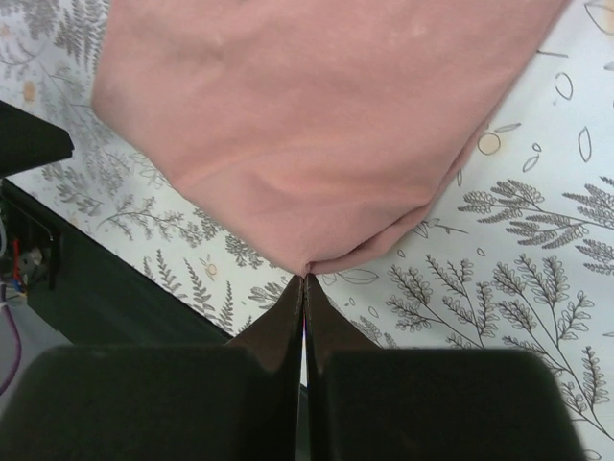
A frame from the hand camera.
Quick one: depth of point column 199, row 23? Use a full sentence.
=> From the viewpoint of this photo, point column 199, row 23 is 21.8 cm away.
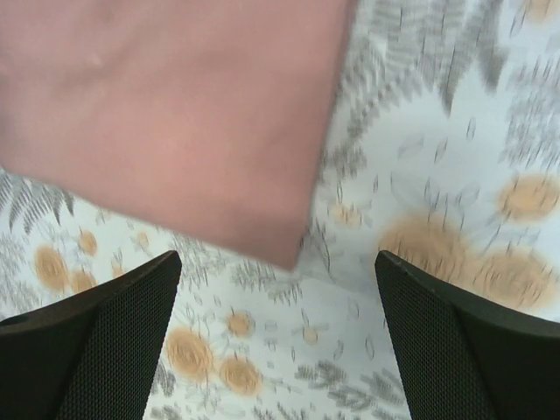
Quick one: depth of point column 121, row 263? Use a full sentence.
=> From the viewpoint of this photo, point column 121, row 263 is 25.5 cm away.
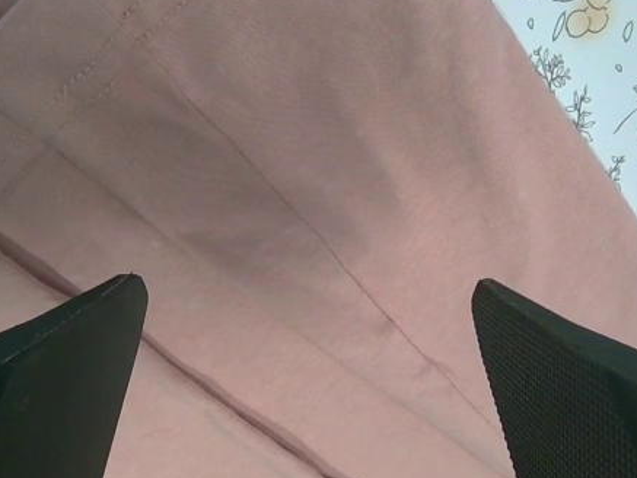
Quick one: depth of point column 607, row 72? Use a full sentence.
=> From the viewpoint of this photo, point column 607, row 72 is 17.6 cm away.
